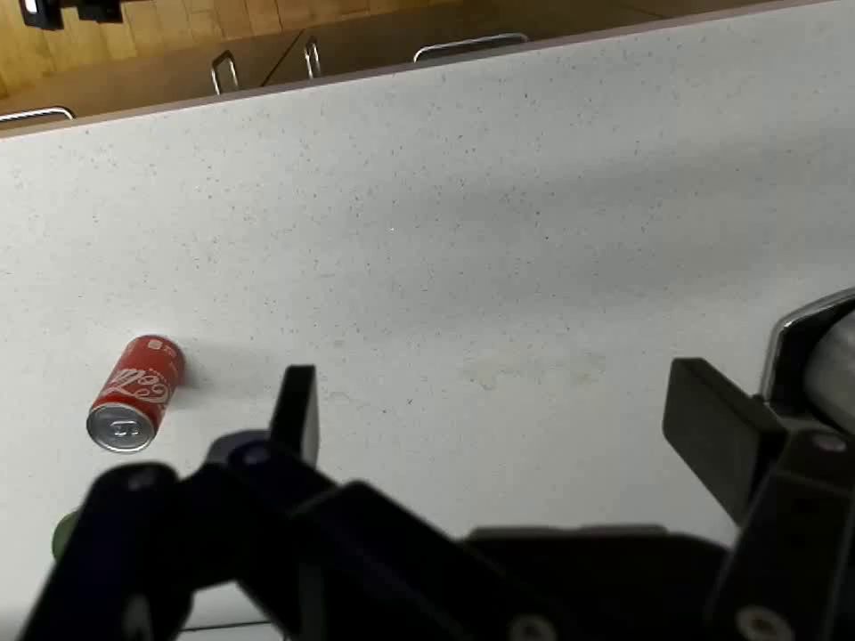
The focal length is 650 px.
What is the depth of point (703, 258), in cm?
56.6
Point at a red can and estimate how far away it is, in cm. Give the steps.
Location: (127, 410)
Opposite edges: (109, 449), (165, 337)
Span in the image = sqrt((165 - 109)^2 + (449 - 337)^2) = 125 px
Real span: about 11.0 cm
Distance from the camera = focal length * real span / span in the image = 650 * 11.0 / 125 = 57.2 cm
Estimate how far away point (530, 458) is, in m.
0.684
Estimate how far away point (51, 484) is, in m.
0.705
